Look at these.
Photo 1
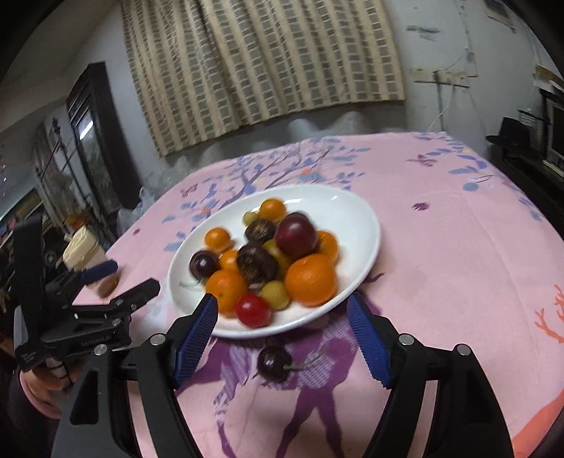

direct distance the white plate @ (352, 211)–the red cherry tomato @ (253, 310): 0.170 m
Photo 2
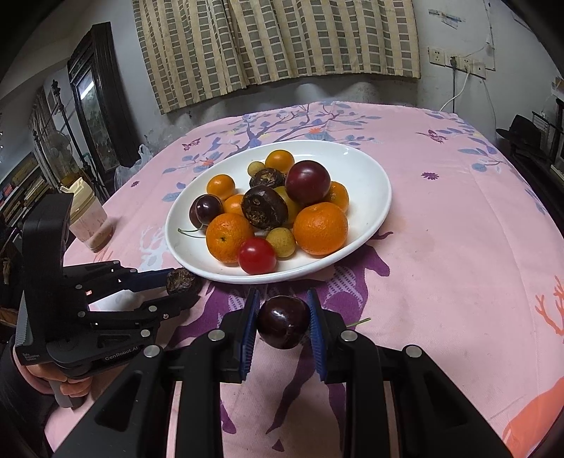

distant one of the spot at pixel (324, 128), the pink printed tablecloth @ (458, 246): The spot at pixel (324, 128)
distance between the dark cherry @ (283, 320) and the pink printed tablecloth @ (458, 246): 0.183 m
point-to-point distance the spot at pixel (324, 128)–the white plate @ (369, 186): 0.259 m
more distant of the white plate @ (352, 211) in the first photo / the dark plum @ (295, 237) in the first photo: The white plate
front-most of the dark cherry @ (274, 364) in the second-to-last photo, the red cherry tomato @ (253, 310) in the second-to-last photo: The dark cherry
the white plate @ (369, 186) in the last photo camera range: 0.222 m
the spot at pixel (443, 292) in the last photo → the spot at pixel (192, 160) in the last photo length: 0.507 m
